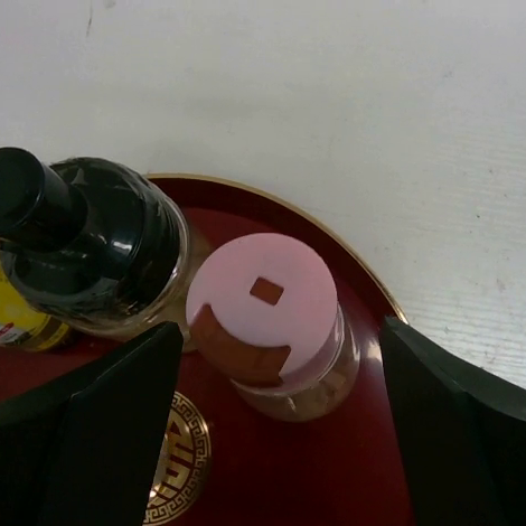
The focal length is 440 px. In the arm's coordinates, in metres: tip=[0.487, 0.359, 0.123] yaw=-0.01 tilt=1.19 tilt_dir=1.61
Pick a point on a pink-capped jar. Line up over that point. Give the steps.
Pink-capped jar: pixel (268, 323)
Going straight down, the gripper lands at: (279, 329)
Offset right in the image ≈ 0.000 m
Offset up in the image ≈ -0.002 m
Image right, in the arm's axes = (cos(yaw), sin(yaw)) = (cos(-0.01), sin(-0.01)) = (1.000, -0.010)
Image up, in the arm's axes = (-sin(yaw), cos(yaw)) = (0.010, 1.000)
Move = offset right × image right + offset up × image up = 0.000 × (1.000, -0.010) + (-0.002) × (0.010, 1.000) = (0.000, -0.002) m
Target = tip + move = (0.487, 0.359) + (0.000, -0.002) = (0.487, 0.357) m
Length of the move = √(0.000² + (-0.002)²) = 0.002 m
Already lined up (within 0.02 m)? 0.002 < 0.02, so yes
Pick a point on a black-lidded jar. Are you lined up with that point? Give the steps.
Black-lidded jar: pixel (102, 252)
Going straight down, the gripper lands at: (279, 329)
Offset right in the image ≈ -0.052 m
Offset up in the image ≈ 0.021 m
Image right, in the arm's axes = (cos(yaw), sin(yaw)) = (cos(-0.01), sin(-0.01)) = (1.000, -0.010)
Image up, in the arm's axes = (-sin(yaw), cos(yaw)) = (0.010, 1.000)
Move = offset right × image right + offset up × image up = -0.052 × (1.000, -0.010) + 0.021 × (0.010, 1.000) = (-0.052, 0.022) m
Target = tip + move = (0.487, 0.359) + (-0.052, 0.022) = (0.435, 0.381) m
Length of the move = √((-0.052)² + 0.022²) = 0.056 m
Lined up (within 0.02 m)? 0.056 ≥ 0.02, so no
